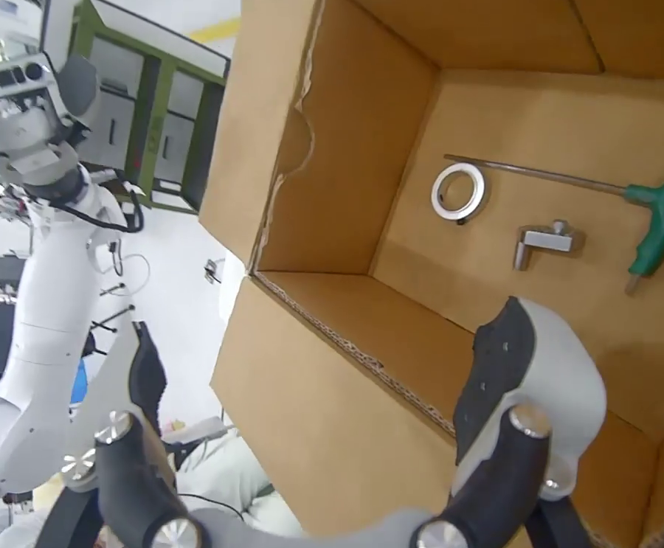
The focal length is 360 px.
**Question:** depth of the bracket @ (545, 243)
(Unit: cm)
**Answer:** 26.0 cm.

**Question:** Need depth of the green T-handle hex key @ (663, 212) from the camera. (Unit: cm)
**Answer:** 21.6 cm.

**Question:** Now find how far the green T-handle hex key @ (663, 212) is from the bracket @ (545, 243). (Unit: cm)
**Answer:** 7.2 cm.

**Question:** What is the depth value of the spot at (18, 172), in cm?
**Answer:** 32.3 cm.

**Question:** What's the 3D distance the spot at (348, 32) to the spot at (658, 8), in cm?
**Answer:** 19.6 cm.

